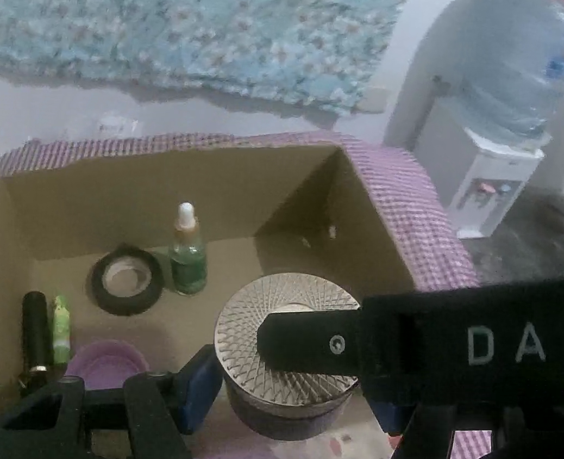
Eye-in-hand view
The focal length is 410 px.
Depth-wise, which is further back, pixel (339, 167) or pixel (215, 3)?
pixel (215, 3)
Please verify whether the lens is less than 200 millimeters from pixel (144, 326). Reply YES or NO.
NO.
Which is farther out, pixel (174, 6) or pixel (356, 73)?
pixel (356, 73)
